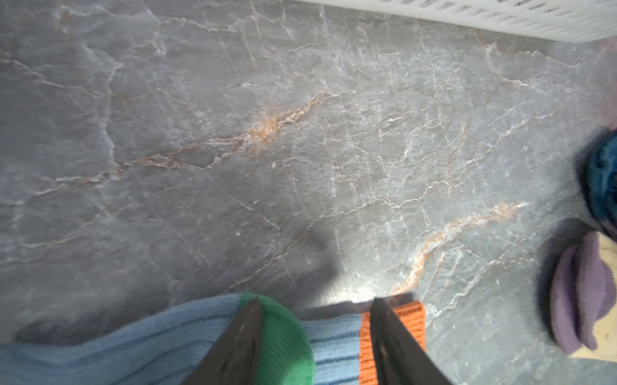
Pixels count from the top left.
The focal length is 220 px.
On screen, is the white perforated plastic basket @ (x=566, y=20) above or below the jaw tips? In the photo, the white perforated plastic basket @ (x=566, y=20) is above the jaw tips.
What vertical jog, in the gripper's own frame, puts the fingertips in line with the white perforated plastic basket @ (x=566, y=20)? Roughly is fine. Just 0.11 m up.
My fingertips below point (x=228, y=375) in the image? No.
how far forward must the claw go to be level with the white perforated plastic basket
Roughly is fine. 0.08 m forward.
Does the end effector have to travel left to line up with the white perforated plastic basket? No.
